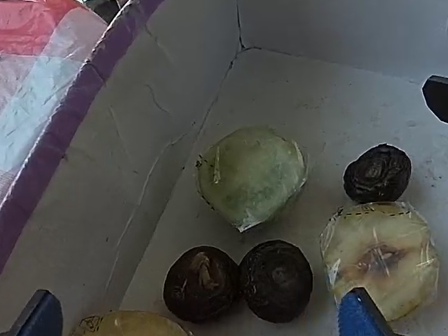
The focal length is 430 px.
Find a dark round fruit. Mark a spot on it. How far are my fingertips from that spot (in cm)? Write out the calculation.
Where the fingertips would meet: pixel (199, 297), depth ≈ 13.1 cm
Dark round fruit: pixel (277, 281), depth ≈ 20.1 cm
Ahead = object depth − fingertip depth = 20.1 − 13.1 = 7.0 cm
Right of the fingertips ≈ 3.7 cm
Down from the fingertips ≈ 1.1 cm
Straight-line distance = √(ahead² + right² + down²) = √(7.0² + 3.7² + 1.1²) = 8.0 cm
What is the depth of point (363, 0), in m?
0.249
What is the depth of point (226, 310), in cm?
22.0
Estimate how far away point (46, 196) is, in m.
0.154
